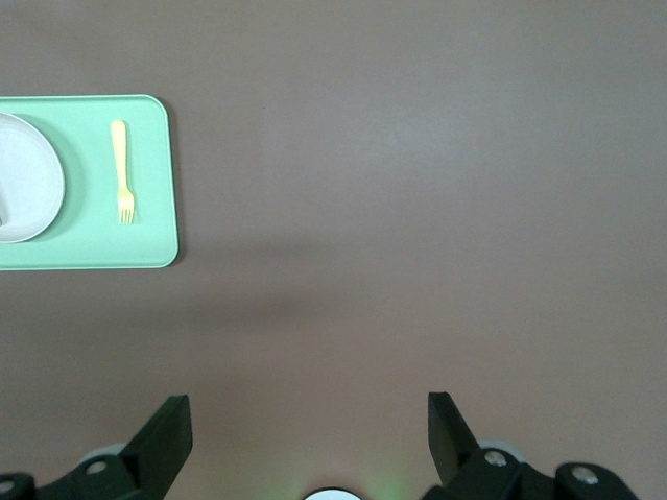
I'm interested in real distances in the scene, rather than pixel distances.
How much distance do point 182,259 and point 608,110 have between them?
0.701 meters

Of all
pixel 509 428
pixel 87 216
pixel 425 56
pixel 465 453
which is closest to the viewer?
pixel 465 453

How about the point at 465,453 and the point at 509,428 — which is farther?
the point at 509,428

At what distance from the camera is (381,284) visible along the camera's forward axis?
65.7 centimetres

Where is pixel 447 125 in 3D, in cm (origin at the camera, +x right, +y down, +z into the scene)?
(17.3, -18.9, 61.2)

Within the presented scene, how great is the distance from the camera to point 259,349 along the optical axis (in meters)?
0.681

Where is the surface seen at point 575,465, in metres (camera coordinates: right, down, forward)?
(0.061, 0.054, 0.100)

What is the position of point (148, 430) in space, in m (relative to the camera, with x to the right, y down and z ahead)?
(-0.056, 0.055, 0.122)

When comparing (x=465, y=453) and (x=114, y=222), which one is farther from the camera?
(x=114, y=222)

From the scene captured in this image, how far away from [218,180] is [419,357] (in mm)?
437

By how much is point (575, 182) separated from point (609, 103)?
123 mm

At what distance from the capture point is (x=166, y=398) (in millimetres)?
699

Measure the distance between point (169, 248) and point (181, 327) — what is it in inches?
5.28

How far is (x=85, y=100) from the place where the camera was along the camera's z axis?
2.010ft

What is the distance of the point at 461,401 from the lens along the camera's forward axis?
0.690 m

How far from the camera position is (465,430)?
0.118 metres

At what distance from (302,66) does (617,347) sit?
27.01 inches

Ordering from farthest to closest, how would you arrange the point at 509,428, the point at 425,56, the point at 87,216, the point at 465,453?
the point at 509,428 > the point at 87,216 > the point at 425,56 > the point at 465,453

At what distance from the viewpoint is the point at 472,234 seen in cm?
64.0

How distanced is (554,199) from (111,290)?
732 millimetres

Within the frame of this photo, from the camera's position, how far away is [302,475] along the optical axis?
721 mm

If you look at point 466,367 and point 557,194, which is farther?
point 466,367

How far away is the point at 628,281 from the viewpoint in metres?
0.648
